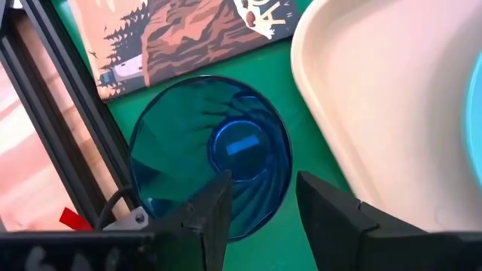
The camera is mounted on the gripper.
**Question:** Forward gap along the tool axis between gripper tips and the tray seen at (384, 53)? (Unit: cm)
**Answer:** Approx. 13.9cm.

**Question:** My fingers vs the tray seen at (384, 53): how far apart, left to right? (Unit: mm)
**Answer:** Roughly 119mm right.

